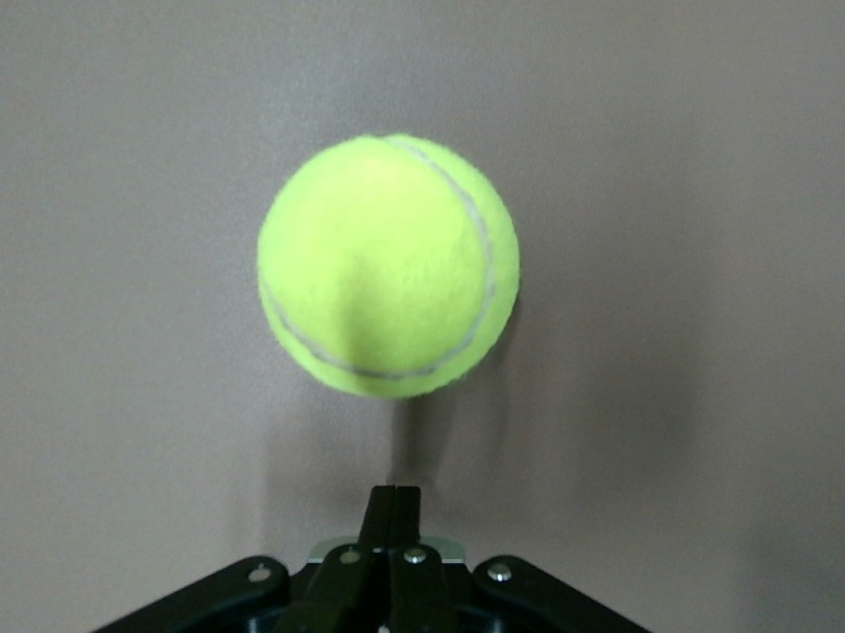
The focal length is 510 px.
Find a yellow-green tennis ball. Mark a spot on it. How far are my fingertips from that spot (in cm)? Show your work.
Where the fingertips would meet: pixel (394, 515), depth ≈ 16.4 cm
Yellow-green tennis ball: pixel (388, 249), depth ≈ 11.0 cm
Ahead = object depth - fingertip depth = 11.0 - 16.4 = -5.4 cm
Right of the fingertips ≈ 0.2 cm
Down from the fingertips ≈ -7.8 cm
Distance = √(ahead² + right² + down²) = √((-5.4)² + 0.2² + (-7.8)²) = 9.5 cm
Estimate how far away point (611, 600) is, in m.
0.166
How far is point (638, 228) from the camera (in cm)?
15.9
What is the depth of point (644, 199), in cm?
15.8
